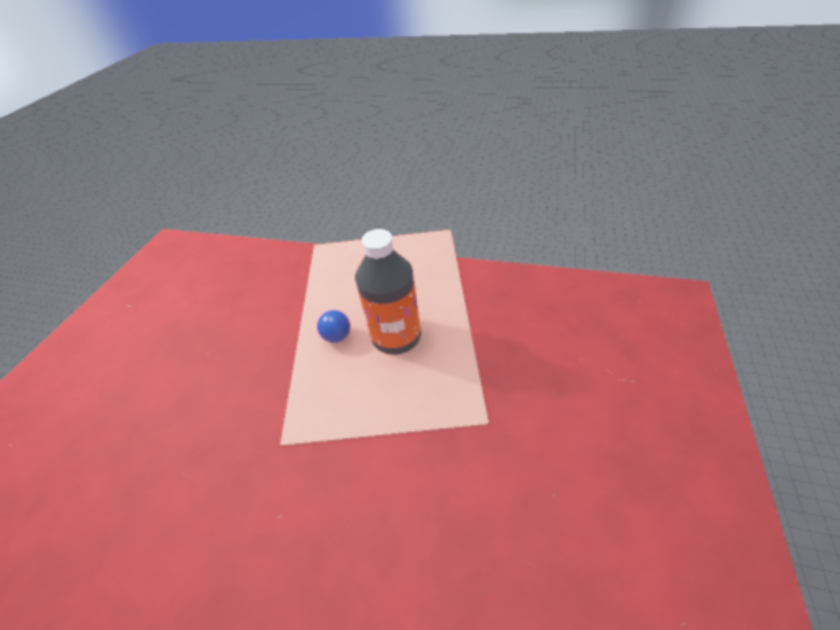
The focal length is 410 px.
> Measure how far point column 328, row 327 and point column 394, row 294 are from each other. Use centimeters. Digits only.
11.3
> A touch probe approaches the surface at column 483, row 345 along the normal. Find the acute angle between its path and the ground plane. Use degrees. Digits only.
89
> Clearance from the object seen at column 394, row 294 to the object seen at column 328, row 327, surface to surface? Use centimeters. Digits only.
2.3
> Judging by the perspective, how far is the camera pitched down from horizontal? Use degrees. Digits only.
48
